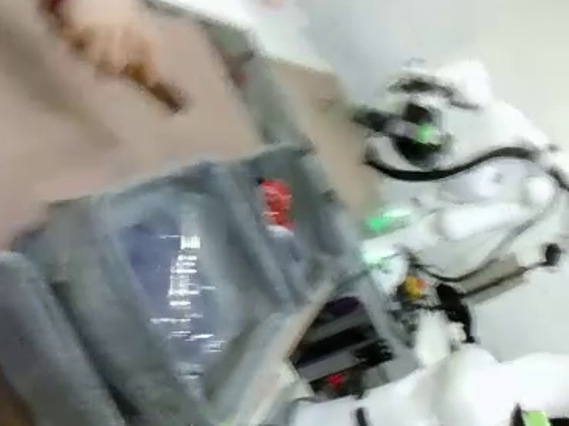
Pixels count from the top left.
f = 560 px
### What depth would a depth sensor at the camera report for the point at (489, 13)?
about 310.6 cm

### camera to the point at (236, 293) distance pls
about 68.8 cm

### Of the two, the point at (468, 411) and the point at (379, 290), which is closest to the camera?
the point at (468, 411)

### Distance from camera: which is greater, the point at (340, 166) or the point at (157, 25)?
the point at (340, 166)

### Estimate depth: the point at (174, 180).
about 63.3 cm

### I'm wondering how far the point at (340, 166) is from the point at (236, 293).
about 146.0 cm

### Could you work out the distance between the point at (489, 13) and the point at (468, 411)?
about 292.0 cm

